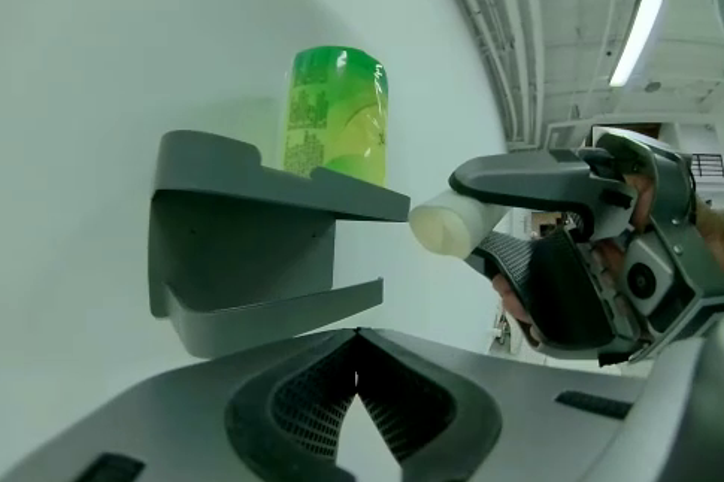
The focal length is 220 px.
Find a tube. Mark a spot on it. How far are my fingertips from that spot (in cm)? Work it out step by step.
Where the fingertips would meet: at (374, 318), depth ≈ 11.0 cm
Tube: at (451, 224), depth ≈ 12.0 cm
Forward = object depth - fingertip depth = 12.0 - 11.0 = 1.0 cm
Right of the fingertips ≈ 4.3 cm
Down from the fingertips ≈ -4.8 cm
Distance = sqrt(forward^2 + right^2 + down^2) = sqrt(1.0^2 + 4.3^2 + (-4.8)^2) = 6.5 cm
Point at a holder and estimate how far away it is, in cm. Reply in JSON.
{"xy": [247, 242], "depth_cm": 16.6}
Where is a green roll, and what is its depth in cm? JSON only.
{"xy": [339, 117], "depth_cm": 13.4}
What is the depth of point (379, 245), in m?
0.31
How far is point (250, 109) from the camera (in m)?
0.17
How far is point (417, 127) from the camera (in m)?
0.40
